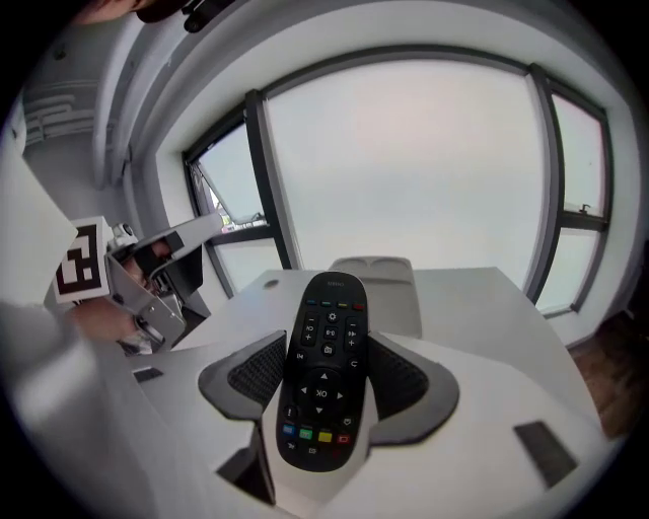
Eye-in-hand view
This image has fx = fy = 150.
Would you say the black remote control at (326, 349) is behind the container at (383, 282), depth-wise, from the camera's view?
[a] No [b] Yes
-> a
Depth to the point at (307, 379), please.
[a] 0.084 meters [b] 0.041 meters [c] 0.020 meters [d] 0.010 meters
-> a
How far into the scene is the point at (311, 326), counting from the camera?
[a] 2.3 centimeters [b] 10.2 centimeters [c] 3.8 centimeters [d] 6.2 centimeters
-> b
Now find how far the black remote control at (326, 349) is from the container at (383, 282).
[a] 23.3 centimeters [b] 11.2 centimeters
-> a
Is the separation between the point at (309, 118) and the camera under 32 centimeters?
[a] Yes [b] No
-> b
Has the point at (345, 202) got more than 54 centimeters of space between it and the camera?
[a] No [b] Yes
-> b
